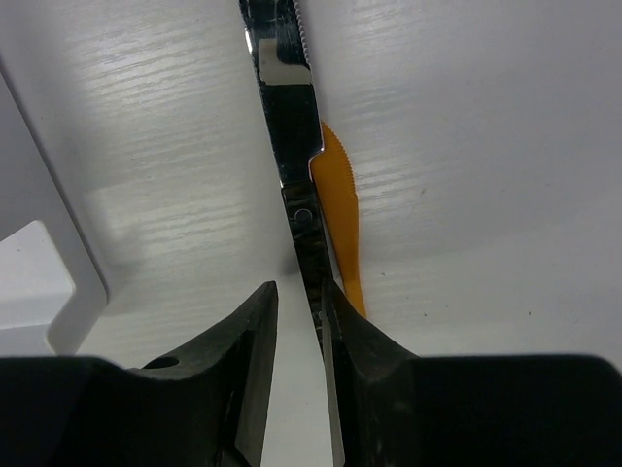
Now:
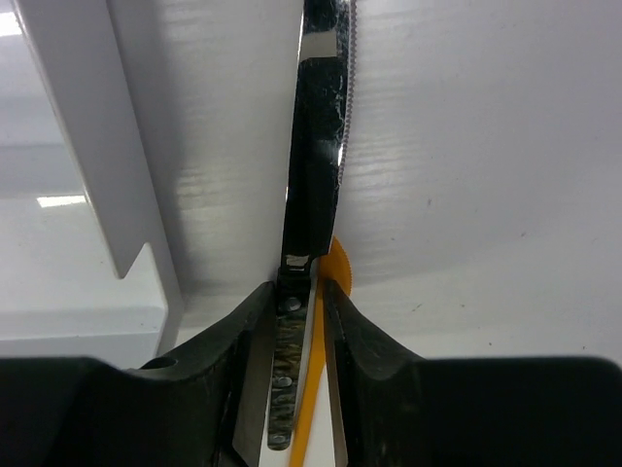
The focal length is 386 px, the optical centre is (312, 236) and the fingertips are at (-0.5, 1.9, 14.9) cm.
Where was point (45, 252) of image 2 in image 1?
out of view
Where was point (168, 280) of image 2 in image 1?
[77, 263]
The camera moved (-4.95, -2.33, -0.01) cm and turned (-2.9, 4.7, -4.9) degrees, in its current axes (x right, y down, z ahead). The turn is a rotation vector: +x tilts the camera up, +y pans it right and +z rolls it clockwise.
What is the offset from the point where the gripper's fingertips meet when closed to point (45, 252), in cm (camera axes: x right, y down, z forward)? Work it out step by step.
In image 1: out of view, so can't triangulate
Estimated depth: about 13.1 cm
Right of the camera = (x - centre x) * depth / focal length = (45 - 312) * 13.1 / 386 = -9.1 cm
Down from the camera = (y - centre y) * depth / focal length = (252 - 236) * 13.1 / 386 = 0.5 cm
Offset = (right, down, depth) - fingertips = (-9.1, 0.5, 13.1) - (-0.5, 1.9, 14.9) = (-8.6, -1.4, -1.8) cm
If I closed now, would that point be between the fingertips? no
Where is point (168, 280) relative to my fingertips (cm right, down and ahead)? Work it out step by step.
In image 1: (77, 263)
Lens distortion: small
Without the rotation = (77, 263) rotated by (2.9, -4.7, 4.9) degrees = (31, 222)
Shift in x = 31 - 168 = -137 px
Pixels from centre = 31 - 312 = -281 px
Depth = (focal length * move right - pixels from centre * move ahead) / shift = (386 * (-4.95) - (-281) * (-0.01)) / (-137) = (-1910.7 - 2.81) / (-137) = -1913.51 / (-137) = 14.0 cm
Right of the camera = (x - centre x) * depth / focal length = (168 - 312) * 14.0 / 386 = -5.2 cm
Down from the camera = (y - centre y) * depth / focal length = (280 - 236) * 14.0 / 386 = 1.6 cm
Offset = (right, down, depth) - fingertips = (-5.2, 1.6, 14.0) - (-0.5, 1.9, 14.9) = (-4.7, -0.3, -0.9) cm
If I closed now, would that point be between the fingertips? maybe
